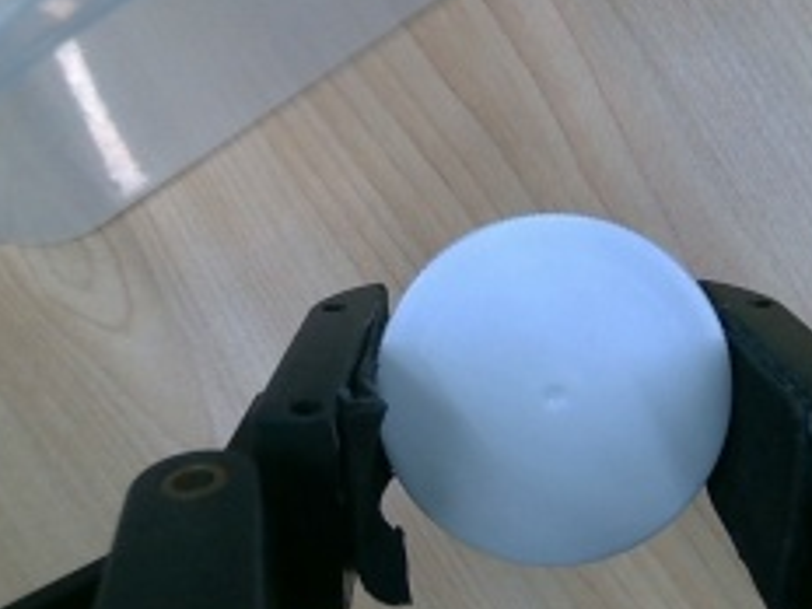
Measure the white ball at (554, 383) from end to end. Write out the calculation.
Actual span ≈ 3.9 cm
Opposite edges: (554, 215), (554, 561)
Apparent span = 561 − 215 = 346 px
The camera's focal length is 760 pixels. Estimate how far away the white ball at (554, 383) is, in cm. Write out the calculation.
Distance from the camera = focal length × actual span / apparent span = 760 × 3.9 / 346 = 8.6 cm
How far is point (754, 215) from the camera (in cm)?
18.3
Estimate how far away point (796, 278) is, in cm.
18.3
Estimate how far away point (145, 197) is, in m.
0.182
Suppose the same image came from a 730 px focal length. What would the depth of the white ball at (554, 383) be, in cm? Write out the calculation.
Distance from the camera = focal length × actual span / apparent span = 730 × 3.9 / 346 = 8.2 cm
